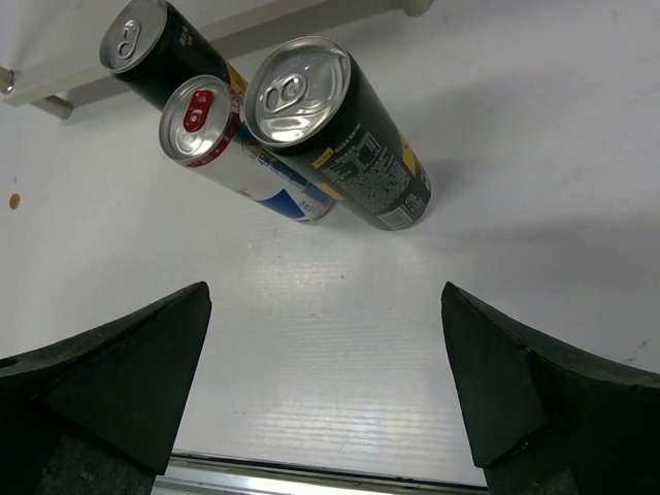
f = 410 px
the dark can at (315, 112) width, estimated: 0.051 meters
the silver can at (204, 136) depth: 0.217 meters
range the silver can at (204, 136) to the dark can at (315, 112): 0.077 meters
